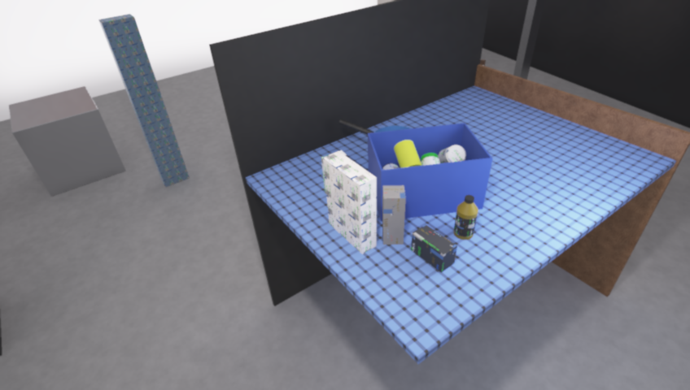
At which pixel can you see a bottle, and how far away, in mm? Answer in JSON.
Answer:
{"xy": [465, 218], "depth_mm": 1330}

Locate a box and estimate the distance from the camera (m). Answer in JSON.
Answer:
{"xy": [393, 214], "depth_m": 1.303}

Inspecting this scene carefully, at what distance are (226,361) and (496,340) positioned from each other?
52.87 inches

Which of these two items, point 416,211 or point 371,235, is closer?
point 371,235

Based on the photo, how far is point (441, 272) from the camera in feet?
4.180

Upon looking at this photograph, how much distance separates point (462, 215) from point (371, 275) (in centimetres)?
35.3

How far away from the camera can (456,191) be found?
1441 mm

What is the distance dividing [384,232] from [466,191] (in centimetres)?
34.3

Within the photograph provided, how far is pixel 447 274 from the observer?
1270 mm

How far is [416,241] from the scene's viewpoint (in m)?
1.314

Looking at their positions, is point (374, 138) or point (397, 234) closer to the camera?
point (397, 234)

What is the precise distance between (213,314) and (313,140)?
1135 millimetres

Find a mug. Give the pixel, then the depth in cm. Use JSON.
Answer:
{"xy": [407, 154], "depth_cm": 142.8}

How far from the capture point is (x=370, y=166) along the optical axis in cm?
157.4

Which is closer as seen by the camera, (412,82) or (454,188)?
(454,188)

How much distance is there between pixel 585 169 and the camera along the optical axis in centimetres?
167.4

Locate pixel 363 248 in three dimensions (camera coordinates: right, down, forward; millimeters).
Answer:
(60, 174, 1342)

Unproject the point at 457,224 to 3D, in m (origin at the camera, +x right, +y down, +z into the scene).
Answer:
(0.375, 0.099, 1.366)

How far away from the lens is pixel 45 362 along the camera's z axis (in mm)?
2064

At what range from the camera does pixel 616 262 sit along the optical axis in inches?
82.29
